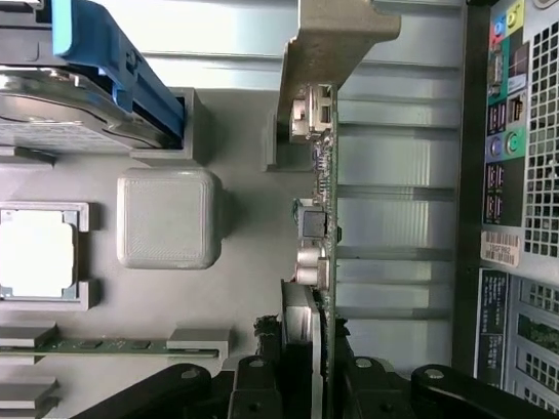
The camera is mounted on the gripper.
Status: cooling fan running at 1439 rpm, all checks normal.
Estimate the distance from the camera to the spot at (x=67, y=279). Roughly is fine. 9 inches.
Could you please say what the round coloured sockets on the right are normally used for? Plugging in audio devices
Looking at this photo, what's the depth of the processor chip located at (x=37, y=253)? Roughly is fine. 9 inches.
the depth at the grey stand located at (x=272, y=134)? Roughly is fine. 8 inches.
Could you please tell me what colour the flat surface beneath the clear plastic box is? Grey
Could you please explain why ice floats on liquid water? Ice floats because it is less dense than liquid water.
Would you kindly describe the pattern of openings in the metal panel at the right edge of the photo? A grid of small holes
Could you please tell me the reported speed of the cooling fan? 1439 rpm
